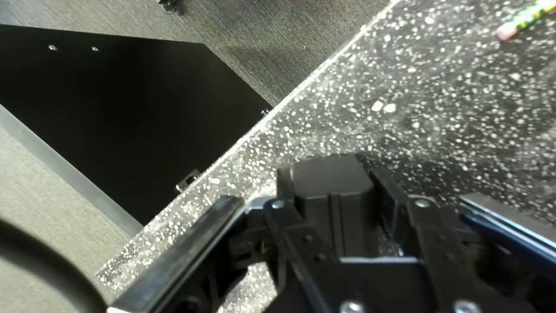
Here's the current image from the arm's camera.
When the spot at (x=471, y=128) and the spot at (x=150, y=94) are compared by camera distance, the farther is the spot at (x=150, y=94).
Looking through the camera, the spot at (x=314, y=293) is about 75 mm away.
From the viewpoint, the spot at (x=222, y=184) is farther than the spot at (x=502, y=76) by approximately 45 mm.
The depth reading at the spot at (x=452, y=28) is 167 mm.
